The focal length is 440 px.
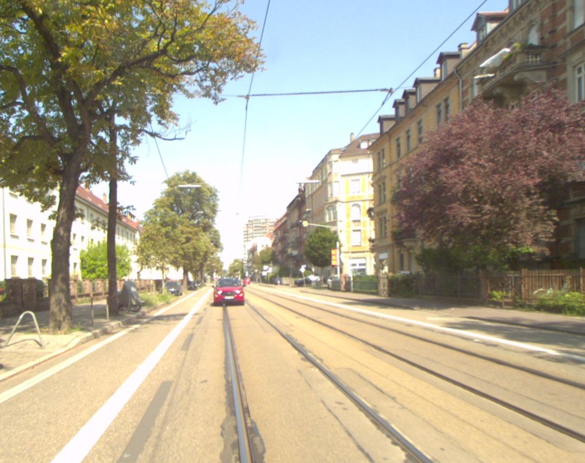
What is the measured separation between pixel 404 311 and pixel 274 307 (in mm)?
5552

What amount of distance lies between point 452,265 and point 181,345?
53.8 ft

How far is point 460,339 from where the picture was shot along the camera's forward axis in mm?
10907

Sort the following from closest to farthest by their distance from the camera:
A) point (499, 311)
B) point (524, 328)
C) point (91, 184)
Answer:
point (524, 328), point (91, 184), point (499, 311)

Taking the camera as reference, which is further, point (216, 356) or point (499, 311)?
point (499, 311)

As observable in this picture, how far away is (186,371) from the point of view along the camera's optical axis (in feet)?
24.7

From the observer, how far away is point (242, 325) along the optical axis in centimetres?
1331

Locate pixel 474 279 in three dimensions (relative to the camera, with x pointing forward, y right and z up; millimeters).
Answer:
(23570, 8471, -2439)

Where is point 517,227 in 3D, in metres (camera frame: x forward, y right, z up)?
(20.68, 8.91, 0.00)

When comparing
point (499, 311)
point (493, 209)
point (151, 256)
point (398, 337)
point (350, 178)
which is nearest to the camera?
point (398, 337)

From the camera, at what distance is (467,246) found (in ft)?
67.7

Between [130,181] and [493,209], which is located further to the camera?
[493,209]

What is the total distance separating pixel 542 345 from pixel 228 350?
6.55 m

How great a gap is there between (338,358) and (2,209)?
2815cm

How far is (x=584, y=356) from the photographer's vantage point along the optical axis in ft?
29.2

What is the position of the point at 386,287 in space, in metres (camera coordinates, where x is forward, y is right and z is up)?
(31.92, 6.04, -3.96)

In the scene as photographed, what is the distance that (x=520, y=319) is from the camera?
1492 cm

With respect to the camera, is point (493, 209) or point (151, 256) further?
point (151, 256)

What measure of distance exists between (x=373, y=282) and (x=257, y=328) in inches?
950

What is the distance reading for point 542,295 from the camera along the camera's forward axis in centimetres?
1748

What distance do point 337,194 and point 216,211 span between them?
67.8 ft

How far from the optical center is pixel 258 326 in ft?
43.0

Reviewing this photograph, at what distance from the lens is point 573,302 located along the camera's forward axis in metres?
16.4
